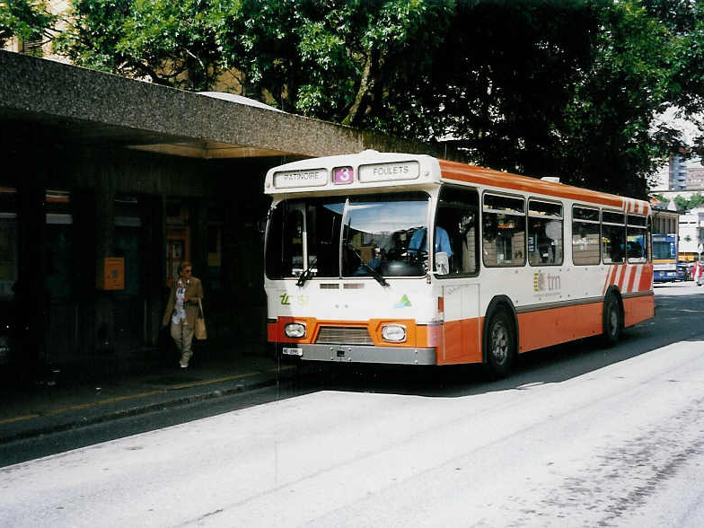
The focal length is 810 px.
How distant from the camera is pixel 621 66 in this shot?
21578mm

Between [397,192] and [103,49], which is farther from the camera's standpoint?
[103,49]

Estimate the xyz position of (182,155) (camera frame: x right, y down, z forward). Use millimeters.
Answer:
(-3123, -1996, 14984)

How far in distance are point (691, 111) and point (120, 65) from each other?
1764 cm

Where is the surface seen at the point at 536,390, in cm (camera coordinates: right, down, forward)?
(245, 167, 1078)

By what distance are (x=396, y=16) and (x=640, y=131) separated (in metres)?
9.83

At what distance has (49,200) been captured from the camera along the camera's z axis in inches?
520

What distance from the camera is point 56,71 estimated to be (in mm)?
9297

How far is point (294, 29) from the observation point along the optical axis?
1692 centimetres

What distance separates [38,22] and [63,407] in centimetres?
1428

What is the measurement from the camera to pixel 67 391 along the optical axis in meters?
10.7

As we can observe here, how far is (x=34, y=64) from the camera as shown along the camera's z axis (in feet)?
29.6

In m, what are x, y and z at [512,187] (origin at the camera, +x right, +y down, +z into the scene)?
(2.38, -1.14, 12.07)

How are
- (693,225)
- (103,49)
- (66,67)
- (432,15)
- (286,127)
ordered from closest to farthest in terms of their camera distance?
(66,67) → (286,127) → (432,15) → (103,49) → (693,225)

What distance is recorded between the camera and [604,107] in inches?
840

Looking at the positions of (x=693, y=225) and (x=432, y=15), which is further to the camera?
(x=693, y=225)

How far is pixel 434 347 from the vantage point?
10.1 meters

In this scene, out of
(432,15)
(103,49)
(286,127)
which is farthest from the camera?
(103,49)

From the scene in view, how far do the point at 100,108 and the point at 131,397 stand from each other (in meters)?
3.64

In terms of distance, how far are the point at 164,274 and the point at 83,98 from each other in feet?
19.9

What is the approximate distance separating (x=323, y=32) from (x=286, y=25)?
3.21 feet

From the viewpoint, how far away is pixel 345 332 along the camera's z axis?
10.6 m

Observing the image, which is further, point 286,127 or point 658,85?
point 658,85
